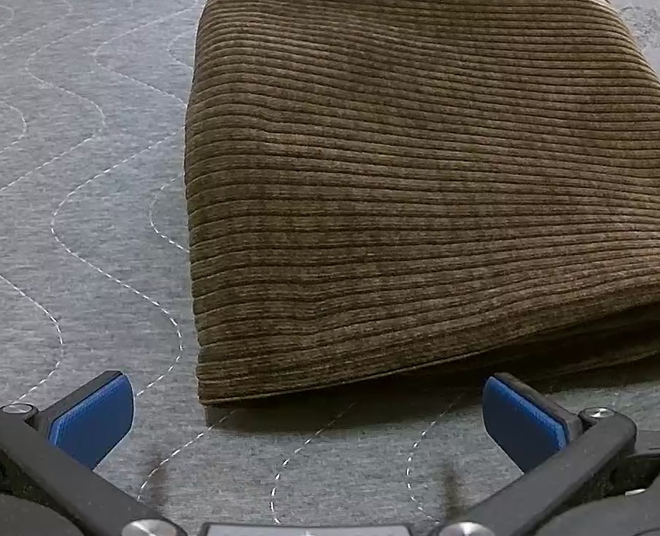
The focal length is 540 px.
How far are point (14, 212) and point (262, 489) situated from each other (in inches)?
7.72

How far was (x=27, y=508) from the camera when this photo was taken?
6.1cm

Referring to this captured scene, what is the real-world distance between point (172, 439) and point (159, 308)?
0.063 meters

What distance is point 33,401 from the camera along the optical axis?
0.207 metres

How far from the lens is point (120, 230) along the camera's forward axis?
0.261 metres

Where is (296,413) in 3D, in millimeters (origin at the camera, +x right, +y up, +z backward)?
(-14, -62, -223)

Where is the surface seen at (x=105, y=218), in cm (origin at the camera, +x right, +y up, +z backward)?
(-11.7, 2.5, -26.4)

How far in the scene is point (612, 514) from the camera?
0.211 ft

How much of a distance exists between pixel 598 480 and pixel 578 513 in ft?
0.057

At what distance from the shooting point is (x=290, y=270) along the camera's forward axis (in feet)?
0.656

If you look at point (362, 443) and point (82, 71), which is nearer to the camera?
point (362, 443)

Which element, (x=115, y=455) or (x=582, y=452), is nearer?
(x=582, y=452)

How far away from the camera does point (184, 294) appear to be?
24.8cm

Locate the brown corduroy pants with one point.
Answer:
[442,167]

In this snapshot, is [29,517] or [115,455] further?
[115,455]

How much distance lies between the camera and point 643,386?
0.246m

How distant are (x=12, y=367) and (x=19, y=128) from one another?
0.165m

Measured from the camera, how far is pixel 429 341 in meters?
0.199
